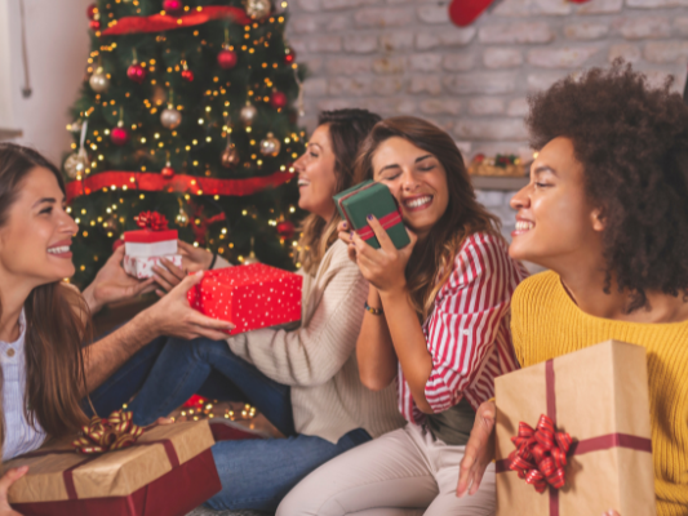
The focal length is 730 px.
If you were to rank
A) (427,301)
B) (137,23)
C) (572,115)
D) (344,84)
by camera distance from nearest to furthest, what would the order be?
(572,115) → (427,301) → (137,23) → (344,84)

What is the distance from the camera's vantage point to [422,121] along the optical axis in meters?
1.76

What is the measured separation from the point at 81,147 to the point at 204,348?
5.58 ft

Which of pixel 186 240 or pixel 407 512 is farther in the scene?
pixel 186 240

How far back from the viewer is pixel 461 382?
5.00ft

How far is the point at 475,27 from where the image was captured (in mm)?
3664

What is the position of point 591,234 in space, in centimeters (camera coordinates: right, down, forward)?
(41, -4, 123)

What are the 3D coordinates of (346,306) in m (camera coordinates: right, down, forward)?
(0.01, 0.12, 1.88)

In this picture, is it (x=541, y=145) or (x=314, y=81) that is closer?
(x=541, y=145)

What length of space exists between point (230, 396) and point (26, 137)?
242 centimetres

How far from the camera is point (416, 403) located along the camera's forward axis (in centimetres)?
165

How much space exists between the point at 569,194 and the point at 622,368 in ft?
1.06

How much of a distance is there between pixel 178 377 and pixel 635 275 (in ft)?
3.99

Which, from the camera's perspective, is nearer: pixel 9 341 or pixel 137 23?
pixel 9 341

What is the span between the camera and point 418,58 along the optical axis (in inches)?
150

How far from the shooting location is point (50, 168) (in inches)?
57.6

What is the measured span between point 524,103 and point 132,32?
6.16 ft

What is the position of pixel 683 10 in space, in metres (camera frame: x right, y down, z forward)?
(1.45, -1.05, 3.20)

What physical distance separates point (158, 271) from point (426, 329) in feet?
3.02

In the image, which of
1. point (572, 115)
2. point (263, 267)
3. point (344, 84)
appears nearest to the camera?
point (572, 115)

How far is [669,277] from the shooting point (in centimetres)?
117

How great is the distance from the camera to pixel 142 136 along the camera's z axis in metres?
3.28

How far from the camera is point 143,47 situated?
123 inches
